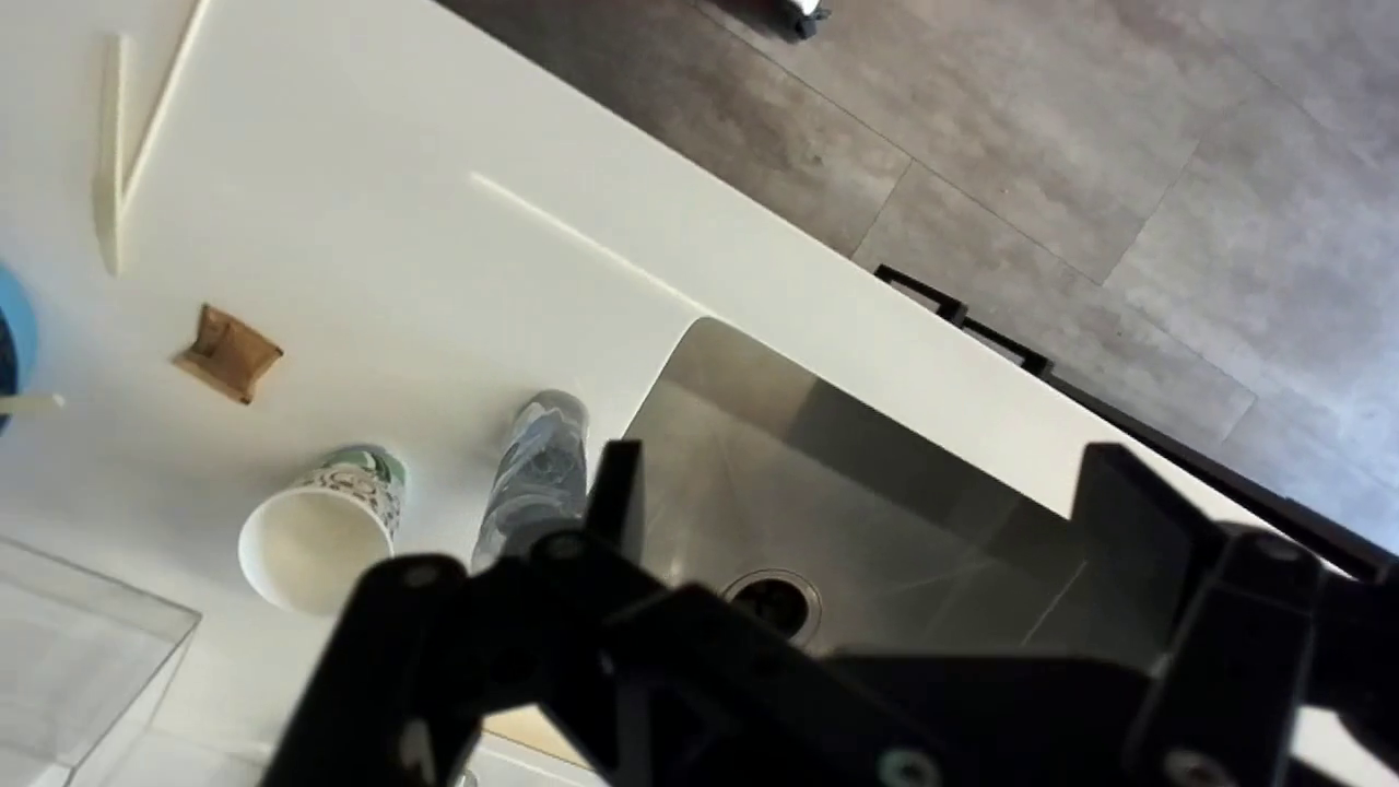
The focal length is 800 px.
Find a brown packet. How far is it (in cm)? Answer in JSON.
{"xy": [228, 355], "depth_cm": 54.4}
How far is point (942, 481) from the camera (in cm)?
85.0
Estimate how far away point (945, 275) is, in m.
1.513
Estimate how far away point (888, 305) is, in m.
0.598
